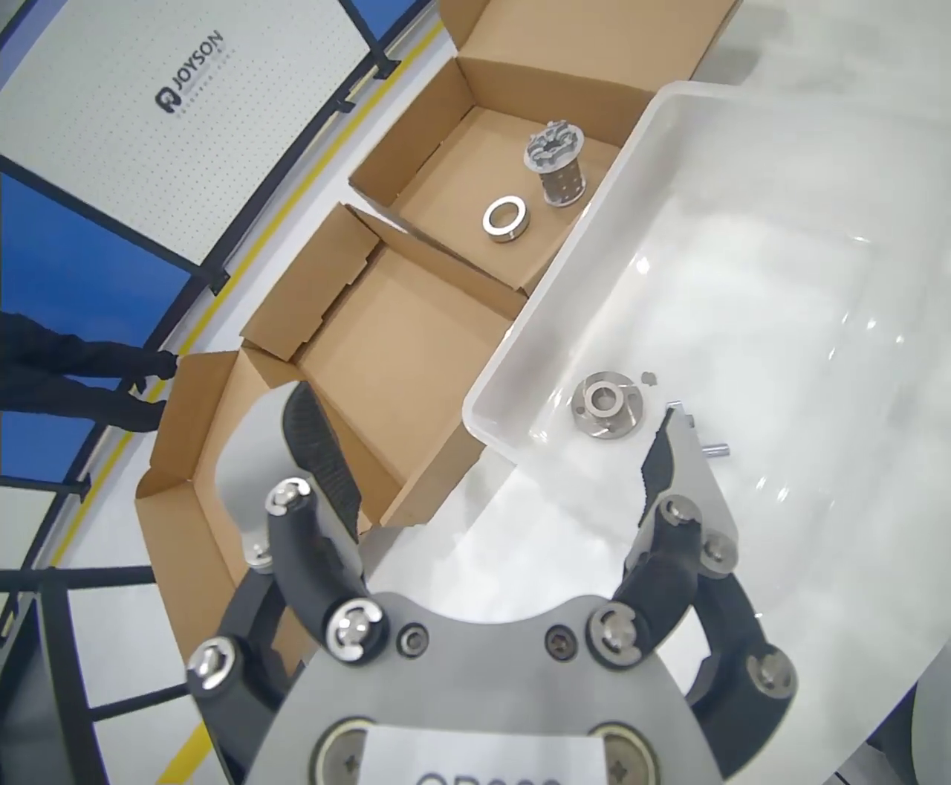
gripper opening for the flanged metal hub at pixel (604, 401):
0.056m
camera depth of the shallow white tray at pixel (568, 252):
0.250m
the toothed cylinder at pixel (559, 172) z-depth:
0.335m
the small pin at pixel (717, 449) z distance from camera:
0.251m
